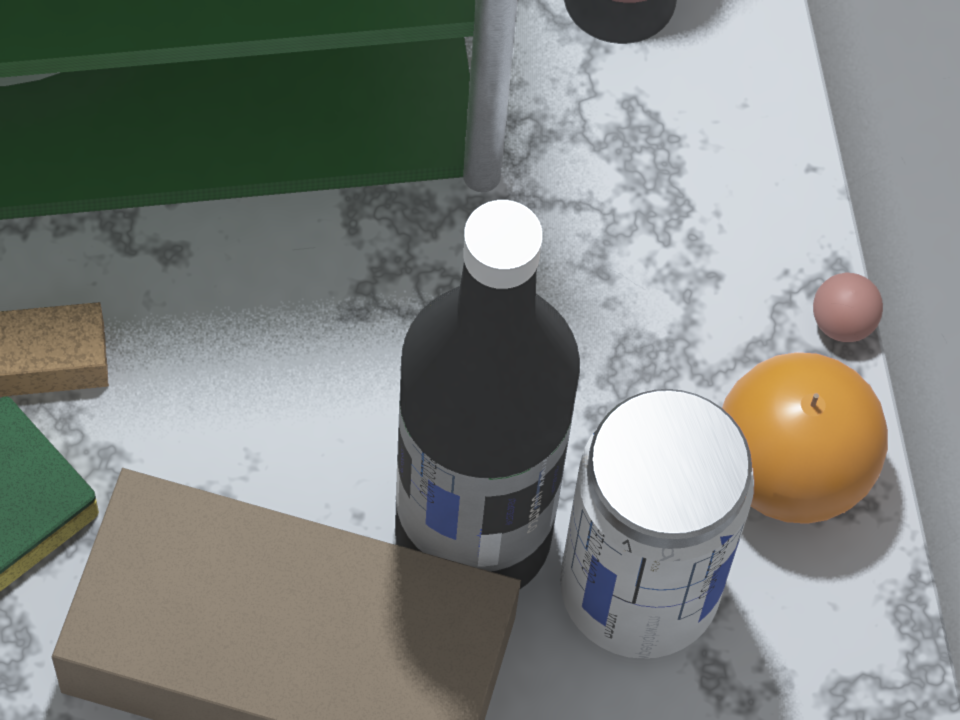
The range from the camera to the jar located at (655, 522) is 124 centimeters.
The distance from the camera to the box located at (274, 617) is 132 centimeters.
The distance separating the box located at (274, 617) and the jar located at (655, 522) is roughly 19 centimeters.
The image puts the bottle located at (486, 406) at a depth of 120 centimeters.
The depth of the ball located at (847, 307) is 142 centimeters.
